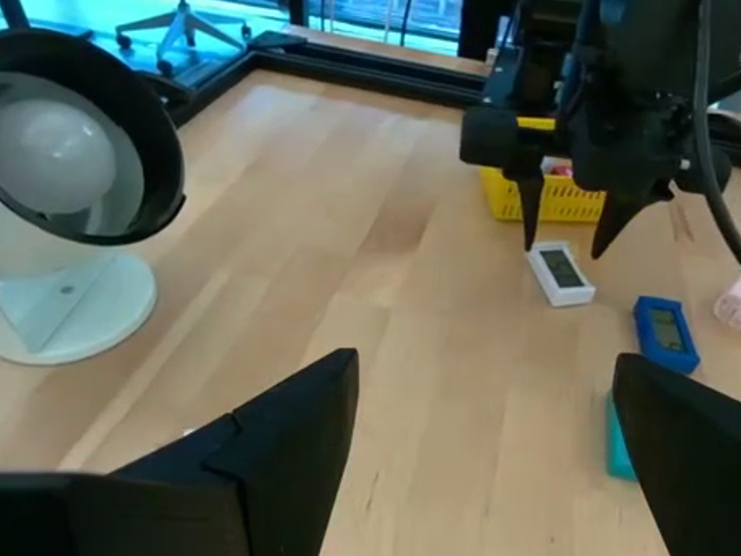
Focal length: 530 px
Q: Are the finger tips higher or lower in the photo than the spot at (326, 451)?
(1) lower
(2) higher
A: (2) higher
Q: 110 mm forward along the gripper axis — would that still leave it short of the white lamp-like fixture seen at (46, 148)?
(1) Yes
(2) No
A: (1) Yes
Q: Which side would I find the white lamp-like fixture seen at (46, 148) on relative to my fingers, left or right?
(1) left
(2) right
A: (1) left
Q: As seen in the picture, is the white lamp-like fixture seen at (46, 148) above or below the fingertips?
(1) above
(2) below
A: (1) above
